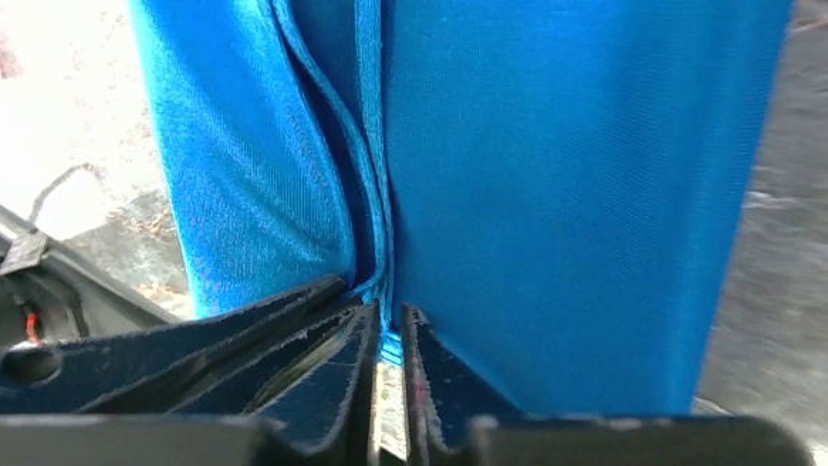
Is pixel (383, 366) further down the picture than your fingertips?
Yes.
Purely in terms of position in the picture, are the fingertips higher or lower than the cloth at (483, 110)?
The fingertips are lower in the picture.
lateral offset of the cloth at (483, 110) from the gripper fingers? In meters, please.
I'd say 0.020 m right.
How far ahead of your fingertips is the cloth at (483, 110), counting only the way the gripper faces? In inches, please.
0.6 in.
